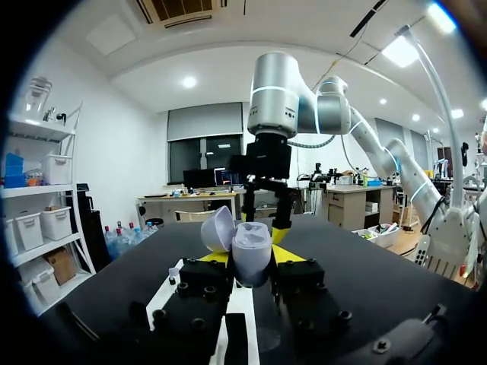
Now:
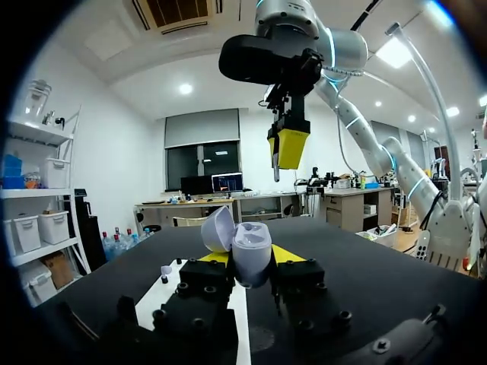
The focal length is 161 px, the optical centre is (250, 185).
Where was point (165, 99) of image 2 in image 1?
[168, 92]
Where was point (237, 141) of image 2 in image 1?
[240, 135]
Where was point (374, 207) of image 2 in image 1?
[375, 205]
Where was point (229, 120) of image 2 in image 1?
[232, 114]
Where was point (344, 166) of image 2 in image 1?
[346, 163]
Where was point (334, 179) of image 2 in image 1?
[337, 176]
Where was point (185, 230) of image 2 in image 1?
[187, 226]
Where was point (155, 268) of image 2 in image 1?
[161, 269]
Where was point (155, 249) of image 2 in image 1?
[160, 247]
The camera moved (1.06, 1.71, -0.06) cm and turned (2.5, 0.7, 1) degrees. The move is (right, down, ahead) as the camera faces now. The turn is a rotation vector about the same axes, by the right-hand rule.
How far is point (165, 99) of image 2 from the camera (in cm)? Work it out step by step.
Same point in image 1: (168, 92)
Lens distortion: too large to triangulate
Depth by eye: about 215.4 cm
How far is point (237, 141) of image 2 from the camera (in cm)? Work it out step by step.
Same point in image 1: (240, 135)
Lens distortion: small
Without the rotation = (240, 135) rotated by (-2.5, -0.7, -1) degrees = (237, 143)
Parallax in y = 143 - 141 = 2 px, too small to triangulate
Depth by eye: about 287.7 cm
